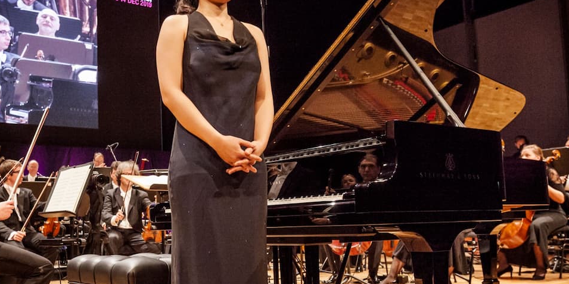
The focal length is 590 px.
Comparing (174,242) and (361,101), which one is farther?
(361,101)

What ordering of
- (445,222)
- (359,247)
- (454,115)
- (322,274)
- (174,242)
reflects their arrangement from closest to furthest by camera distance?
(174,242) < (445,222) < (454,115) < (359,247) < (322,274)

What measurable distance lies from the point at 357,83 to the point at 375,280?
414 centimetres

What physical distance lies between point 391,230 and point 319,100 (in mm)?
1043

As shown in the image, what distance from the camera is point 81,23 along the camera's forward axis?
953 cm

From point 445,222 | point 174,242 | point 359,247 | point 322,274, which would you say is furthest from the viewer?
point 322,274

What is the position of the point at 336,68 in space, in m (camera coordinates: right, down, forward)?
(0.26, -0.38, 3.17)

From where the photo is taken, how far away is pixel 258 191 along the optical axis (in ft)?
6.30

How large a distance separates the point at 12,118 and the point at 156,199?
3.55m

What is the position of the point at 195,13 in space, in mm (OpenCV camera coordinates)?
(-300, -429, 1983)

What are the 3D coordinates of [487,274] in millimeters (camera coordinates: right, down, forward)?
(1667, 1110, 5127)

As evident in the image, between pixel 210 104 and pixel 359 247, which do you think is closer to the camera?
pixel 210 104

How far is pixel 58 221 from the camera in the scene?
6476 millimetres

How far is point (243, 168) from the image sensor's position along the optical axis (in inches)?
72.0

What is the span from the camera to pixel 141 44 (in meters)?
10.3

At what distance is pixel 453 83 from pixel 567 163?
521 centimetres

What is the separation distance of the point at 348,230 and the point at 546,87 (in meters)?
9.71

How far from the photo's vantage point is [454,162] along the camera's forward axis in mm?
2626

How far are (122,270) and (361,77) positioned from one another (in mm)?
1693

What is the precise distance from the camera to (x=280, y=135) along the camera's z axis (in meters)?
3.37

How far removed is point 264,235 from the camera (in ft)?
6.34

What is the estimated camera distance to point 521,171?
12.5 ft

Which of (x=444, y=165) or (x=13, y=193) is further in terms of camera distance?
(x=13, y=193)
